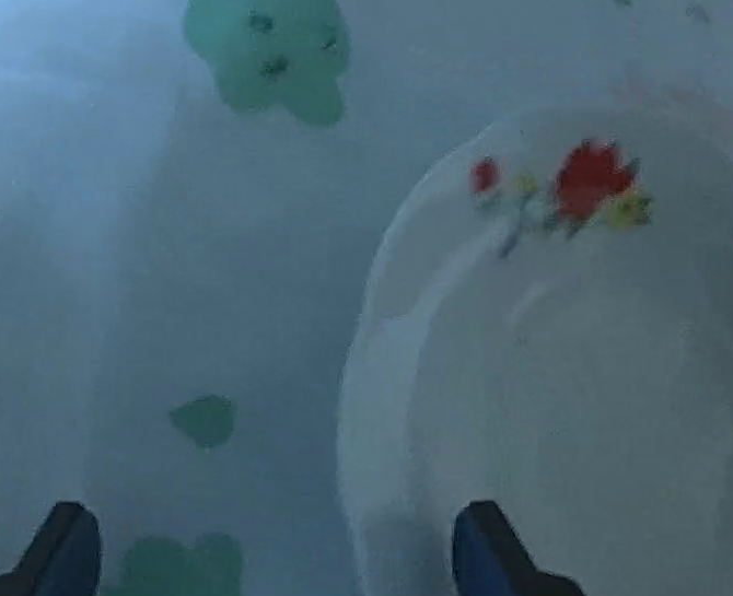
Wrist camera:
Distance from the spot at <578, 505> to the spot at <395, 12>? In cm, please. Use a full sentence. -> The segment joining the spot at <395, 12> and the spot at <578, 505> has a length of 15 centimetres.
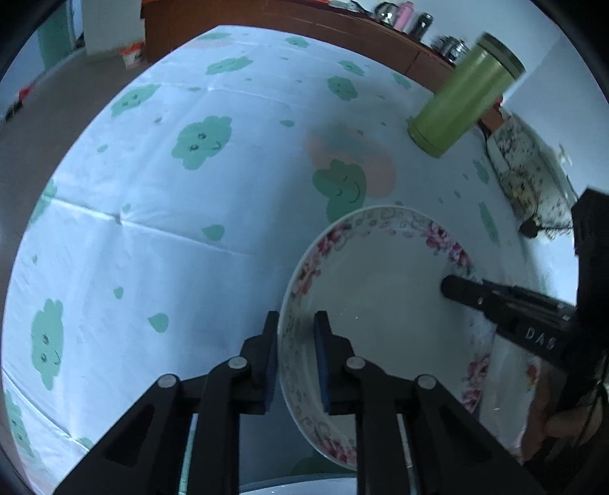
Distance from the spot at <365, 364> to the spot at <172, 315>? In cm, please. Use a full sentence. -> The segment joining the spot at <172, 315> and the spot at <365, 364> has a length of 10 centimetres.
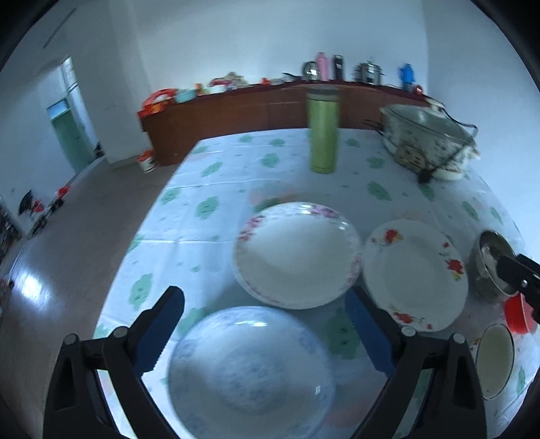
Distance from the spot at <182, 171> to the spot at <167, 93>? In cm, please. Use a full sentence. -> The segment joining the spot at <167, 93> and the spot at <182, 171> has a length of 222 centimetres.
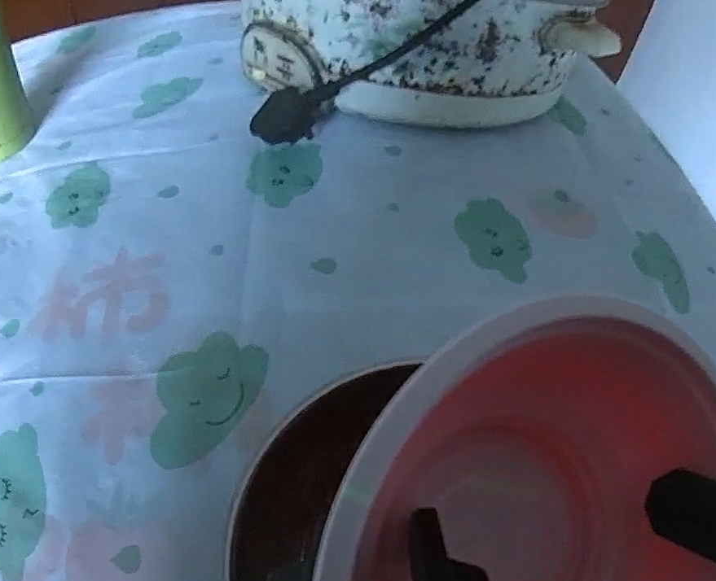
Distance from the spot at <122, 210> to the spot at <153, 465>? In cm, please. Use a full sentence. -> The segment joining the spot at <153, 465> and the spot at <122, 210> has a length of 16 centimetres.
